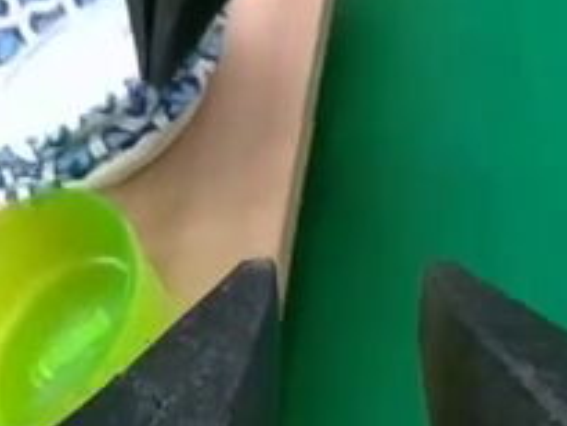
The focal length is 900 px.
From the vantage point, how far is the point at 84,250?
0.43 metres

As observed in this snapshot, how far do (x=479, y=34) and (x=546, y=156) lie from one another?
97 mm

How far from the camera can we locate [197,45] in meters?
0.43

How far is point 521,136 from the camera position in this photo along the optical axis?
17.49 inches

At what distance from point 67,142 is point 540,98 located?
235 millimetres

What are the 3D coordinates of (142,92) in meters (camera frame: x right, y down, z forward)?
(-0.065, -0.056, 0.411)

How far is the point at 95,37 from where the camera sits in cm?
52.3

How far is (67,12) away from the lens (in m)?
0.53

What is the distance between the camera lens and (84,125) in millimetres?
408

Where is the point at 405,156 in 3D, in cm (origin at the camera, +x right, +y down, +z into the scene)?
(6.3, -3.0, 46.8)

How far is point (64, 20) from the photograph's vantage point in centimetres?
52.7

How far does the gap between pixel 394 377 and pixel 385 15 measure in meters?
0.23

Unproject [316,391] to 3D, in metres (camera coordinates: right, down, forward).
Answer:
(0.015, 0.080, 0.414)

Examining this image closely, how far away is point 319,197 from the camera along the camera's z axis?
1.560ft

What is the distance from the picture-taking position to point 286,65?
0.48 meters

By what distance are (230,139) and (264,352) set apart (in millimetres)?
384
